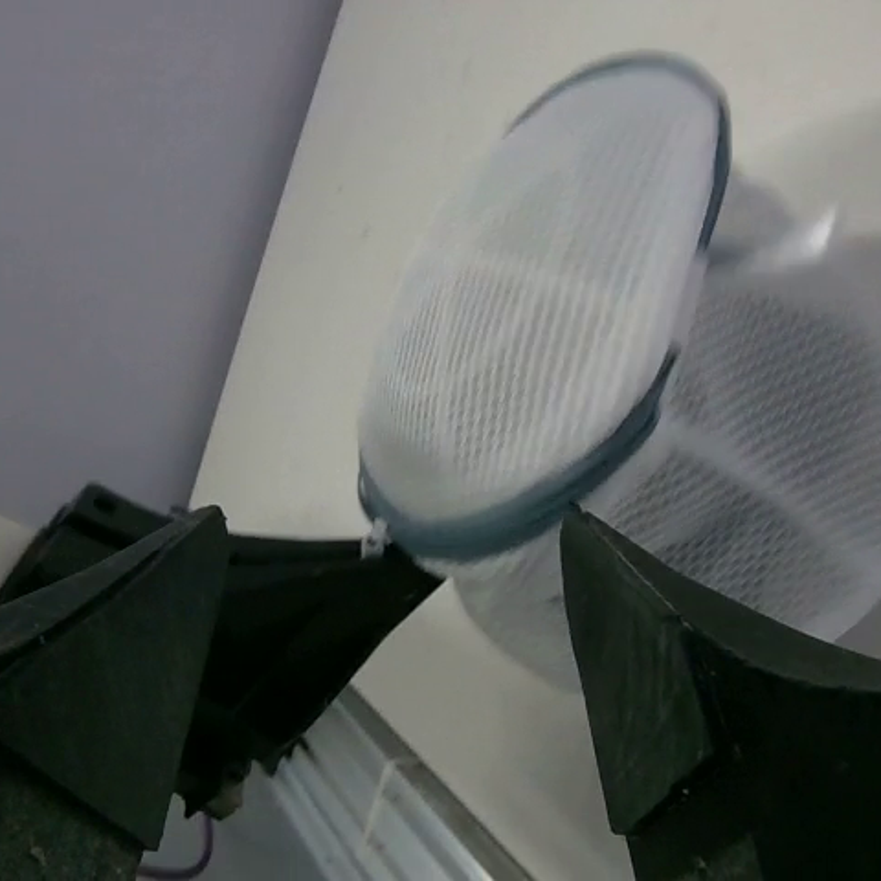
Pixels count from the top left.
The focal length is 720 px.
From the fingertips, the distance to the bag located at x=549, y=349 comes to 2.1in.
